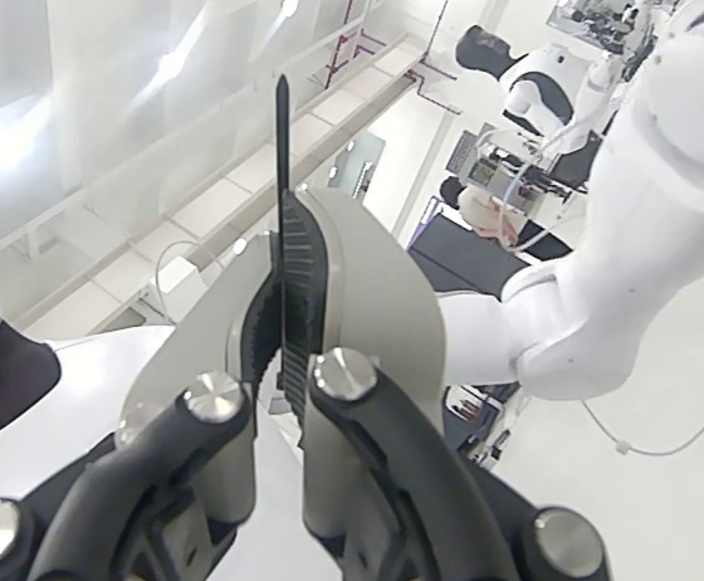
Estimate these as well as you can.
I need to know which is nearer the camera, pixel x=700, y=551 or pixel x=77, y=552.
Answer: pixel x=77, y=552
What's the z-distance of pixel x=678, y=511 from the camera (m)? Number only.
Answer: 2.19
What's the distance from my viewpoint to pixel x=460, y=16 (m)? Number only.
Answer: 6.16
the depth at pixel x=18, y=156 (m)? Number only.
Answer: 3.41
dist pixel x=77, y=552 to pixel x=678, y=511 (m)? Number only.
Answer: 2.49
